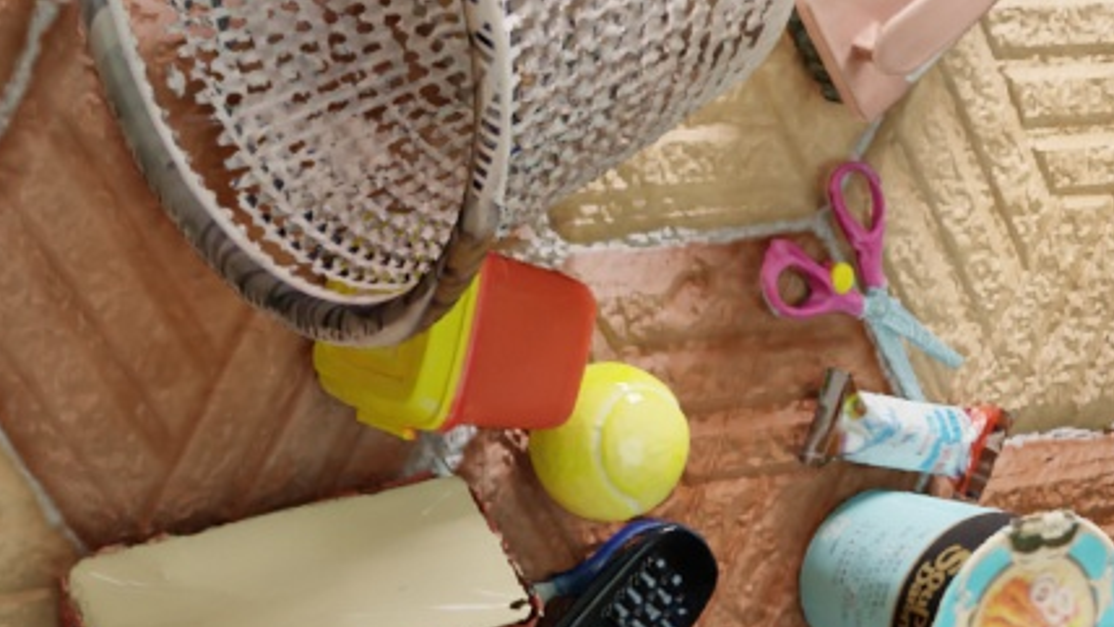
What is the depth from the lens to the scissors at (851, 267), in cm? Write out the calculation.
Edge pixels: (761, 259), (926, 398)
Physical span across the view ≈ 9.6 cm
Apparent span = √((926 - 761)² + (398 - 259)²) = 216 px
Focal length ≈ 2390 px
Distance from the camera = focal length · physical span / apparent span = 2390 · 9.6 / 216 = 106.2 cm
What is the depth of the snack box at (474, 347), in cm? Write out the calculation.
Edge pixels: (312, 353), (593, 338)
Physical span across the view ≈ 10.8 cm
Apparent span = √((593 - 312)² + (353 - 338)²) = 281 px
Distance from the camera = focal length · physical span / apparent span = 2390 · 10.8 / 281 = 91.9 cm
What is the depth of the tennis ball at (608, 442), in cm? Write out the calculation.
Edge pixels: (666, 383), (564, 509)
Physical span across the view ≈ 6.6 cm
Apparent span = √((666 - 564)² + (509 - 383)²) = 162 px
Distance from the camera = focal length · physical span / apparent span = 2390 · 6.6 / 162 = 97.4 cm
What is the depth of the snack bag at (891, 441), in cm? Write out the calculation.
Edge pixels: (815, 414), (997, 456)
Physical span across the view ≈ 8.4 cm
Apparent span = √((997 - 815)² + (456 - 414)²) = 187 px
Distance from the camera = focal length · physical span / apparent span = 2390 · 8.4 / 187 = 107.4 cm
